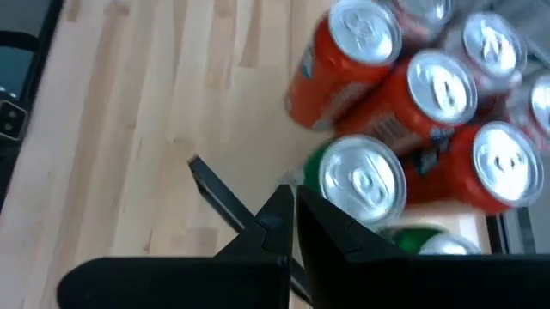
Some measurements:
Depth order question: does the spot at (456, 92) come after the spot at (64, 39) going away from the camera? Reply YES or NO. NO
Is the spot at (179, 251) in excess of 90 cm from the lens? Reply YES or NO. NO
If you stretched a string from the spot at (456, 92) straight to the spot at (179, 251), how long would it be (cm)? 36.4
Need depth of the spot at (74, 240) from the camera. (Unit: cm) 36.2
